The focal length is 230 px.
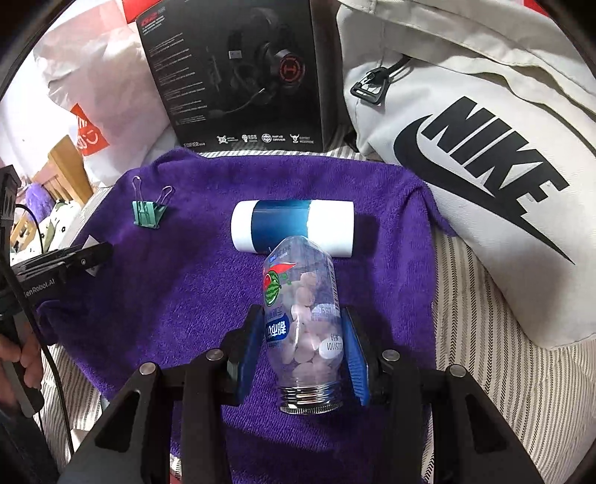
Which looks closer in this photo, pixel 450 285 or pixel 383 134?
pixel 450 285

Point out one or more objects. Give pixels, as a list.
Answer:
- clear candy bottle (302, 319)

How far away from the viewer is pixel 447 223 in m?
0.145

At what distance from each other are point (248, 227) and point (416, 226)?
3.95 inches

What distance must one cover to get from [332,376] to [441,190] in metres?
0.130

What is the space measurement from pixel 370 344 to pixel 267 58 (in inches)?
9.33

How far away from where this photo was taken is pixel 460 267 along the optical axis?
13.9cm

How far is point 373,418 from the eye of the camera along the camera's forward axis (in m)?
0.089

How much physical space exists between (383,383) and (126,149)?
0.367 m

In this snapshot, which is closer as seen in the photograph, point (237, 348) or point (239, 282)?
point (237, 348)

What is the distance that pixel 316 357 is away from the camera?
91mm

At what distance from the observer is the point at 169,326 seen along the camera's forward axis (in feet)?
0.440

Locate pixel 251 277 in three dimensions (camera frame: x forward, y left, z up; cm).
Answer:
(14.9, 3.4, -1.6)

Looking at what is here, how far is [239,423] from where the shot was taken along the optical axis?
96 millimetres

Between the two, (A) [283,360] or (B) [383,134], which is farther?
(B) [383,134]

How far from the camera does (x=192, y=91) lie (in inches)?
7.65

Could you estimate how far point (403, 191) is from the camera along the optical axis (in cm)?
13.5

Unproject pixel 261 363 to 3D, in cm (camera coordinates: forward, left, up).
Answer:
(11.7, 2.3, -6.2)
